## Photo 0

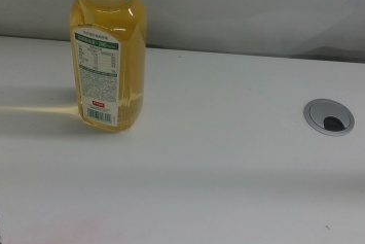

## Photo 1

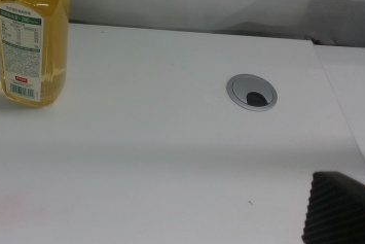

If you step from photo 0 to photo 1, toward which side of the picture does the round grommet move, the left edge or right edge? Left edge
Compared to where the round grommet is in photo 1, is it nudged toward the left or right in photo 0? Right
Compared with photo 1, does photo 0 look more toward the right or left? Left
